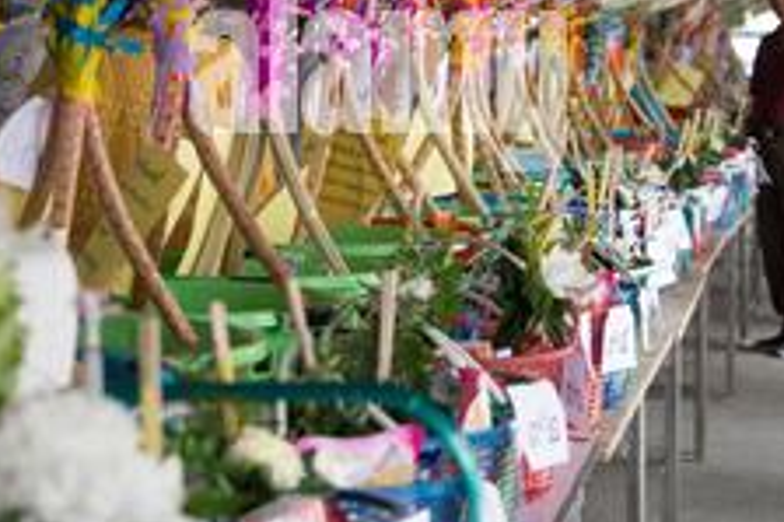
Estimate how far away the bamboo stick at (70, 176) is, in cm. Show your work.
Endpoints: (78, 101), (54, 229)
Real span ≈ 11.5 cm
Apparent span = √((78 − 54)² + (229 − 101)²) = 130 px
Focal length ≈ 2000 px
Distance from the camera = focal length × real span ÷ apparent span = 2000 × 11.5 ÷ 130 = 176.9 cm
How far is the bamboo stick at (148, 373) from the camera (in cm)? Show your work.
Endpoints: (148, 307), (152, 453)
Real span ≈ 7.9 cm
Apparent span = √((152 − 148)² + (453 − 307)²) = 146 px
Distance from the camera = focal length × real span ÷ apparent span = 2000 × 7.9 ÷ 146 = 108.2 cm
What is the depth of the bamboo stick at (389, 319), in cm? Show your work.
Endpoints: (390, 270), (383, 381)
Real span ≈ 8.8 cm
Apparent span = √((390 − 383)² + (381 − 270)²) = 111 px
Distance from the camera = focal length × real span ÷ apparent span = 2000 × 8.8 ÷ 111 = 158.6 cm
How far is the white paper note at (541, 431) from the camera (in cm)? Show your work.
Endpoints: (533, 381), (547, 472)
Real span ≈ 9.4 cm
Apparent span = √((547 − 533)² + (472 − 381)²) = 92 px
Distance from the camera = focal length × real span ÷ apparent span = 2000 × 9.4 ÷ 92 = 204.3 cm
